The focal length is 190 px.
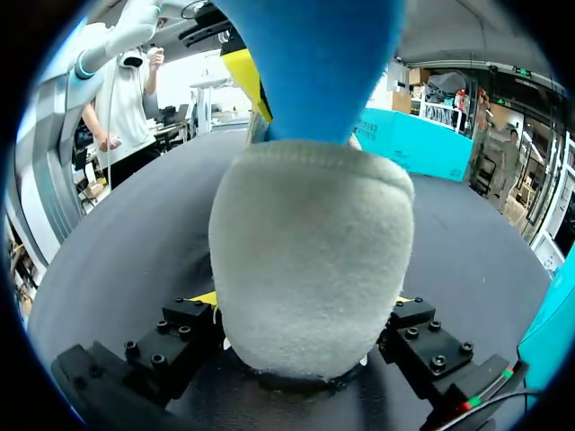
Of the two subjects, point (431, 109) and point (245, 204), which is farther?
point (431, 109)

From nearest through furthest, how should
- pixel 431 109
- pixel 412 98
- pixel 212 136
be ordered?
pixel 212 136 < pixel 431 109 < pixel 412 98

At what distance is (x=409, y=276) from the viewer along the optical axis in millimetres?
150

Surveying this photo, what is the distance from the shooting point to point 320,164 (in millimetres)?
50

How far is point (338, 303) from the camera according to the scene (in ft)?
0.171

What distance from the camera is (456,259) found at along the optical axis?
0.164m

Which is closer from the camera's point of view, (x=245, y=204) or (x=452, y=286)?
(x=245, y=204)

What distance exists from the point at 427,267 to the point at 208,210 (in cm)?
26.3

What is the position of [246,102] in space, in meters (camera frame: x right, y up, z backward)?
(-1.186, 2.628, -3.479)

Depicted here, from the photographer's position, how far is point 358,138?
21.03 inches

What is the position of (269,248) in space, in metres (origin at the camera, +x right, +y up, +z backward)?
(-0.009, -0.007, -0.051)

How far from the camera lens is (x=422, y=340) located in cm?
5.1

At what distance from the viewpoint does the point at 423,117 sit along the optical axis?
279.5cm

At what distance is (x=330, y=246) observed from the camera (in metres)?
0.051

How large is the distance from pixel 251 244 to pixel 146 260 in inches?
6.88

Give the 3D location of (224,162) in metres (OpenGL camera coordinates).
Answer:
(-0.166, 0.128, -0.377)

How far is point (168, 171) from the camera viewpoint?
1.141 ft

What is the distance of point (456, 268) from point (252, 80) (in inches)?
9.66

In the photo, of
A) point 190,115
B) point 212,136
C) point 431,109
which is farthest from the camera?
point 431,109

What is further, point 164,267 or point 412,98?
point 412,98

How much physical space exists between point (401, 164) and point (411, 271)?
318 millimetres

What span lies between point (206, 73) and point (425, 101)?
3.805 m

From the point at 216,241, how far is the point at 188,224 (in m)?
0.177
